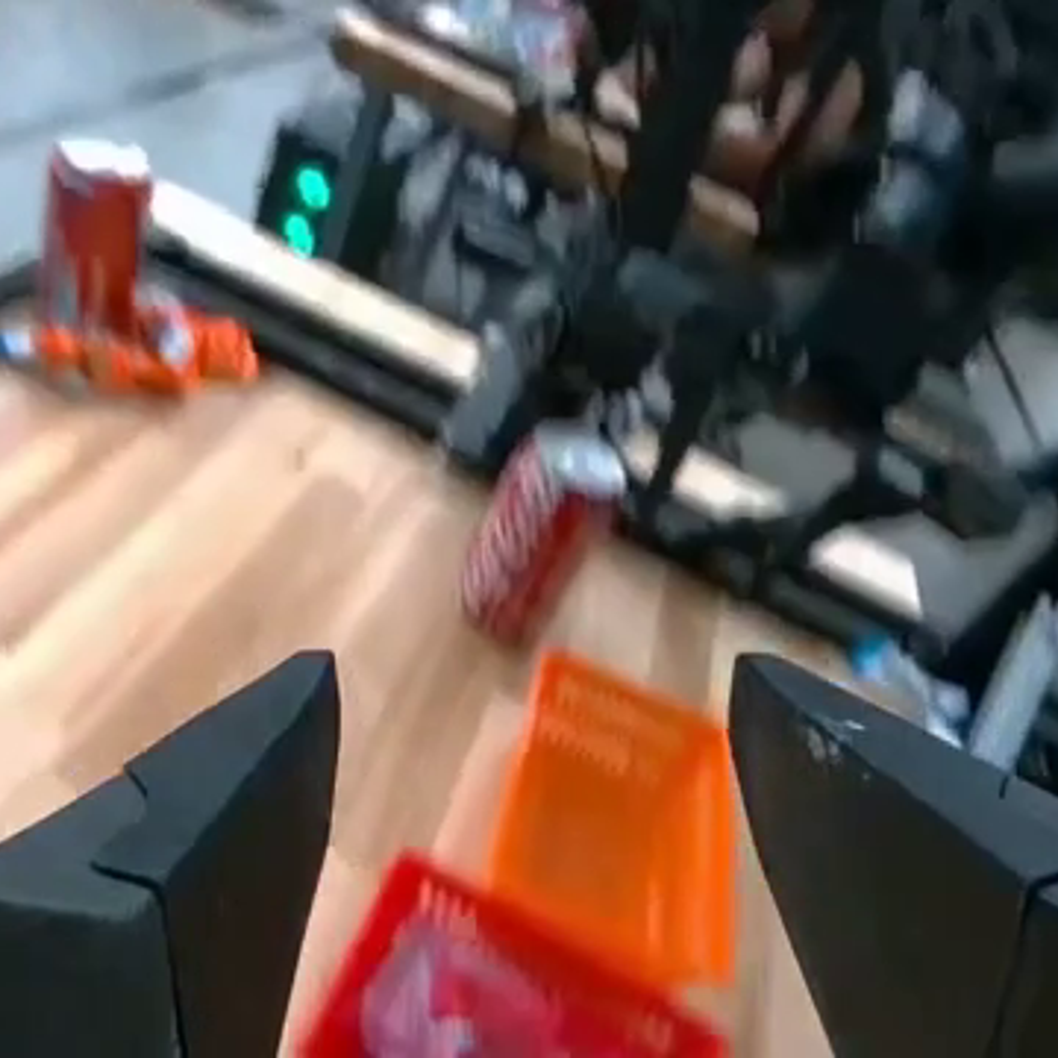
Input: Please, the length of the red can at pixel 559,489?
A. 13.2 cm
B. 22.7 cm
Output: A. 13.2 cm
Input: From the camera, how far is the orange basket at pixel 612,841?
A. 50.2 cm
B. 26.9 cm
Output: A. 50.2 cm
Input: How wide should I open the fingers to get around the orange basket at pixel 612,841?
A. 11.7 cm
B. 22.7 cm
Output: A. 11.7 cm
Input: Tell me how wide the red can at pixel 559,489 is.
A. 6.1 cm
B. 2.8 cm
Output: A. 6.1 cm
